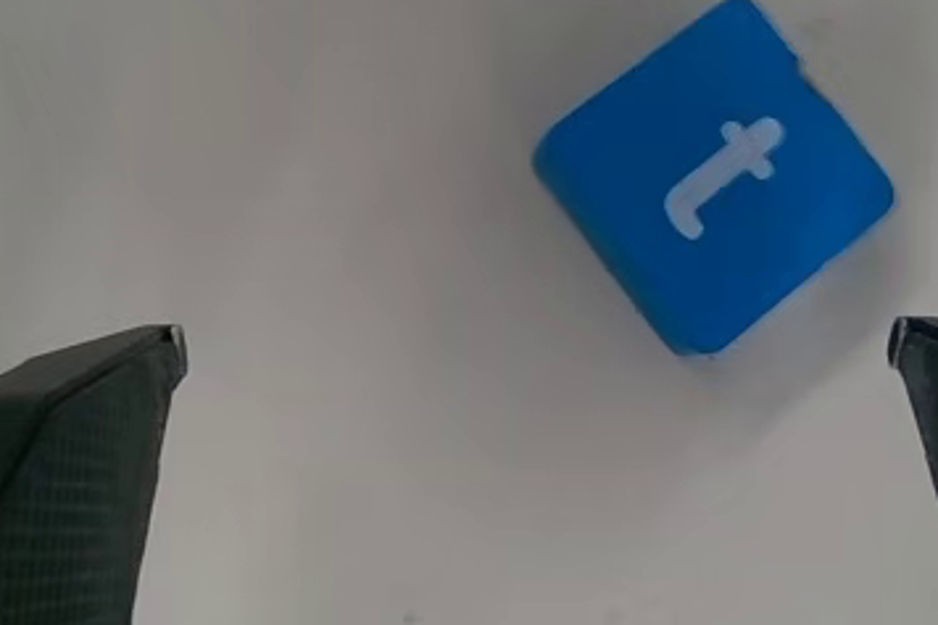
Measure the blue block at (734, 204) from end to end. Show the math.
Actual size ≈ 3.1 cm
Edge pixels: (633, 69), (796, 287)
Size in pixels = √((796 - 633)² + (287 - 69)²) = 272 px
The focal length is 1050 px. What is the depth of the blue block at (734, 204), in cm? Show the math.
Depth = focal length · actual size / size in pixels = 1050 · 3.1 / 272 = 12.0 cm
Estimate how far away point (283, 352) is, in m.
0.120
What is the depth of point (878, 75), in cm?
13.0
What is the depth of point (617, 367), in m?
0.123
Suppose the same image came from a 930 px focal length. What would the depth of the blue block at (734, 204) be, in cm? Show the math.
Depth = focal length · actual size / size in pixels = 930 · 3.1 / 272 = 10.6 cm
